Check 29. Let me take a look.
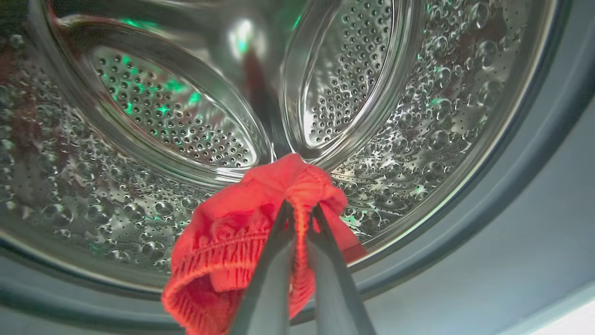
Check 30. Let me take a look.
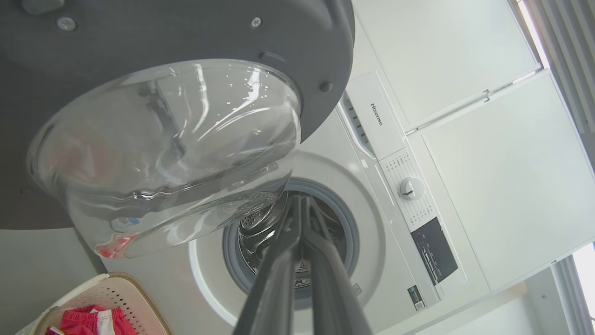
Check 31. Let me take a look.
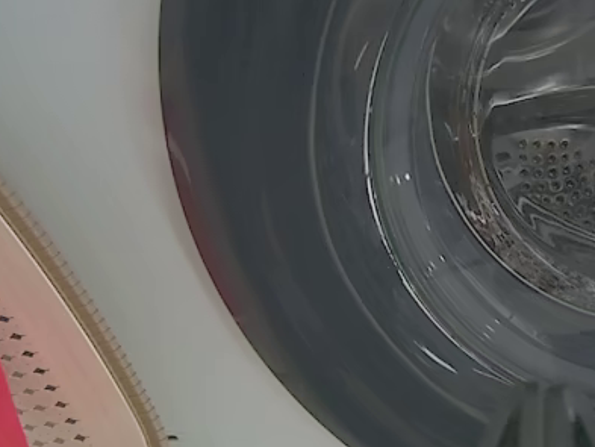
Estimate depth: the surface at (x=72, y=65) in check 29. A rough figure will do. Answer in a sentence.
From where the picture was taken, the surface at (x=72, y=65) in check 29 is about 24 centimeters away.
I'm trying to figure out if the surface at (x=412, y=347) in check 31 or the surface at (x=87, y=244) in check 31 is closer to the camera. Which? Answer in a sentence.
Of the surface at (x=412, y=347) in check 31 and the surface at (x=87, y=244) in check 31, the lower depth value goes to the surface at (x=412, y=347) in check 31.
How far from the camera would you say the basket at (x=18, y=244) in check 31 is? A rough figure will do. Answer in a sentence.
Seen from the camera, the basket at (x=18, y=244) in check 31 lies at a depth of 40 centimeters.
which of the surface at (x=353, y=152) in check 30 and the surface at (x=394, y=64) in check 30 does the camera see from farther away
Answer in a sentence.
Between the surface at (x=353, y=152) in check 30 and the surface at (x=394, y=64) in check 30, the object deeper in the scene is the surface at (x=394, y=64) in check 30.
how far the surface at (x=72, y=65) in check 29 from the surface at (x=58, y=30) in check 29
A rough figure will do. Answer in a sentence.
The 3D distance between the surface at (x=72, y=65) in check 29 and the surface at (x=58, y=30) in check 29 comes to 4 centimeters.
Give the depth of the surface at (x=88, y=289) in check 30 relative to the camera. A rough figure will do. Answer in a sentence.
The estimated depth of the surface at (x=88, y=289) in check 30 from the camera is 39 centimeters.
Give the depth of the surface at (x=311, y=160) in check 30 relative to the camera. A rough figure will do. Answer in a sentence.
The surface at (x=311, y=160) in check 30 has a depth from the camera of 49 centimeters.
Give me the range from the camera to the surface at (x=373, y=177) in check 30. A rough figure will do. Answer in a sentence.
The z-distance from the camera to the surface at (x=373, y=177) in check 30 is 47 centimeters.
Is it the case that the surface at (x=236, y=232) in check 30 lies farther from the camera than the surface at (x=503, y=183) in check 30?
no
